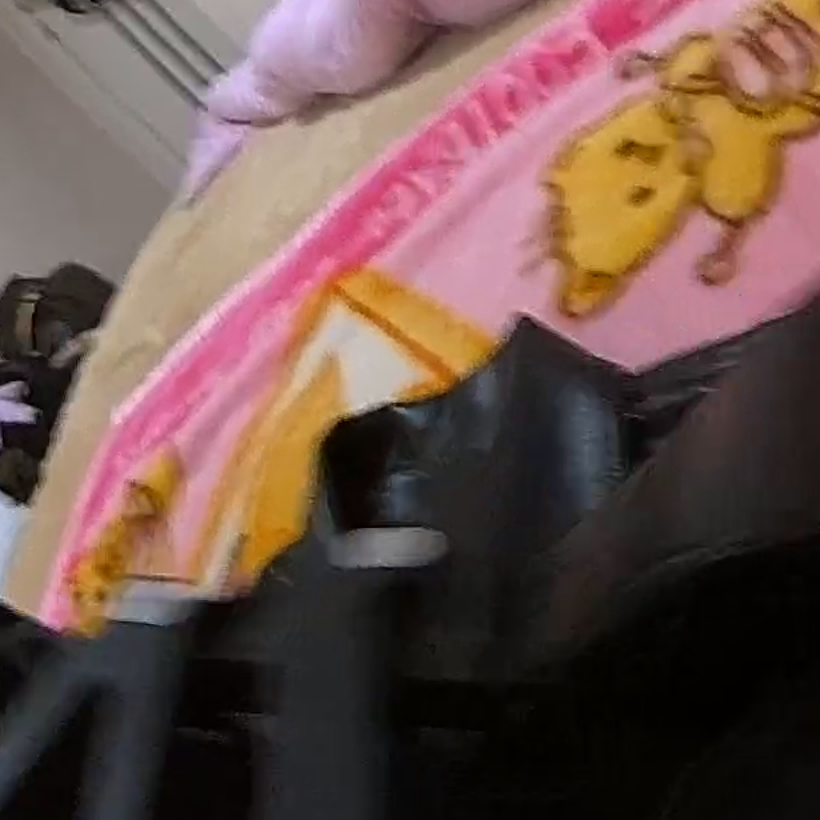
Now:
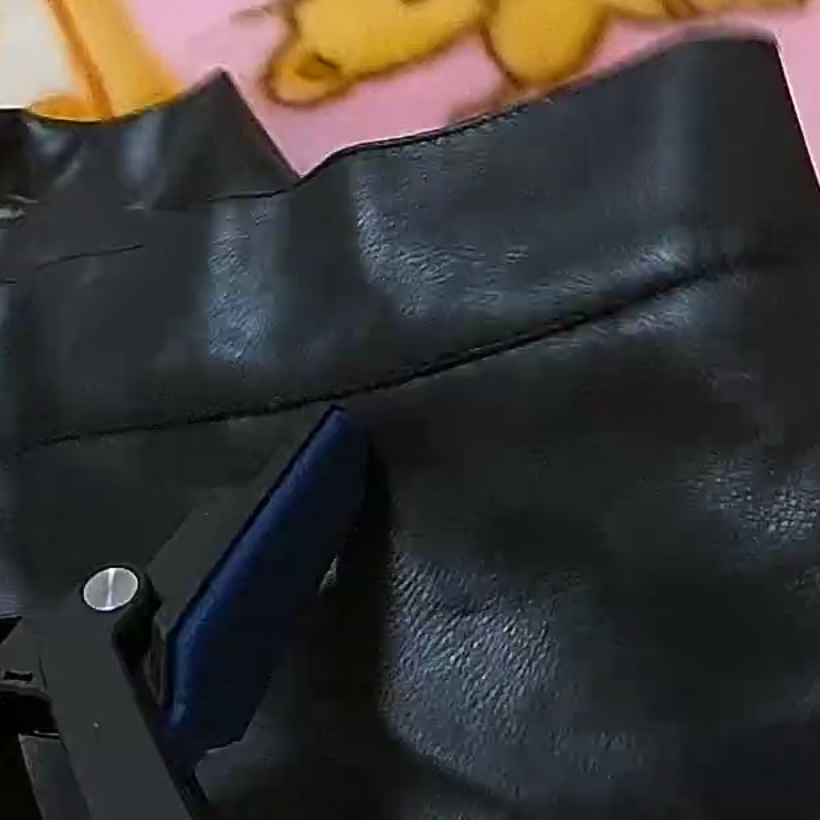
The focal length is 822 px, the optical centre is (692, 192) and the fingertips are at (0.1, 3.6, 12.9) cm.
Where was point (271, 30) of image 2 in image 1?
[550, 269]
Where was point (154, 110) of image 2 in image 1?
[487, 364]
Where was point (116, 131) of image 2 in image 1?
[466, 389]
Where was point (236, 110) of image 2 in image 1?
[543, 336]
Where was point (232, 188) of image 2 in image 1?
[568, 391]
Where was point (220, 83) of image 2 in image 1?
[524, 323]
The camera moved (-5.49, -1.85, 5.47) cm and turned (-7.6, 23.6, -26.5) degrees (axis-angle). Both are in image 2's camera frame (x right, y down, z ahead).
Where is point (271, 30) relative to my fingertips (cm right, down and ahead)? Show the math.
In image 1: (550, 269)
Lens distortion: too large to triangulate
Depth by eye ≈ 28.5 cm
Right of the camera ≈ -16.4 cm
Down from the camera ≈ -6.3 cm
From the fingertips = (right, down, depth) − fingertips = (-16.4, -6.3, 28.5) − (0.1, 3.6, 12.9) = (-16.5, -9.9, 15.6) cm
Between the fingers? no
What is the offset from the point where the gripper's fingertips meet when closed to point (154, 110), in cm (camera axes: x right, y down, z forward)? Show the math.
In image 1: (487, 364)
Lens distortion: too large to triangulate
Depth by eye ≈ 21.3 cm
Right of the camera ≈ -16.6 cm
Down from the camera ≈ -2.5 cm
From the fingertips = (right, down, depth) − fingertips = (-16.6, -2.5, 21.3) − (0.1, 3.6, 12.9) = (-16.7, -6.1, 8.4) cm
Between the fingers? no
